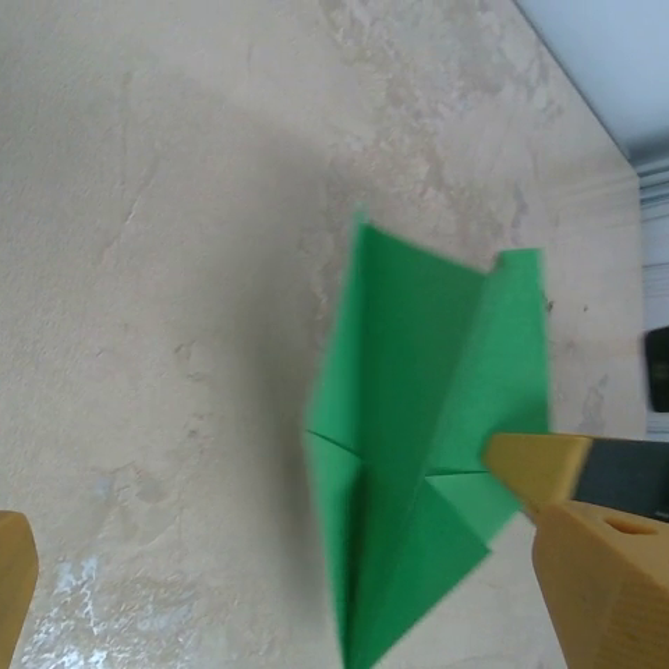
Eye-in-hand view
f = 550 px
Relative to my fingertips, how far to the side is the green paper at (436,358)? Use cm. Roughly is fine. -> 6 centimetres to the right.
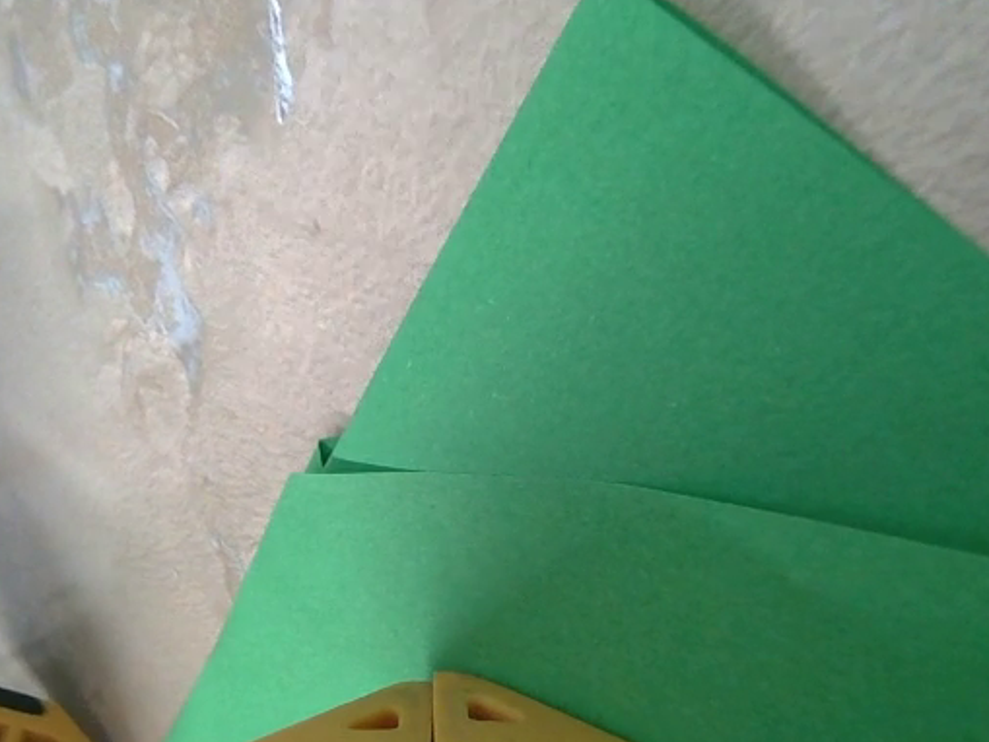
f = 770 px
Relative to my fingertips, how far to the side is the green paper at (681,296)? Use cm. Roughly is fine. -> 2 centimetres to the right.
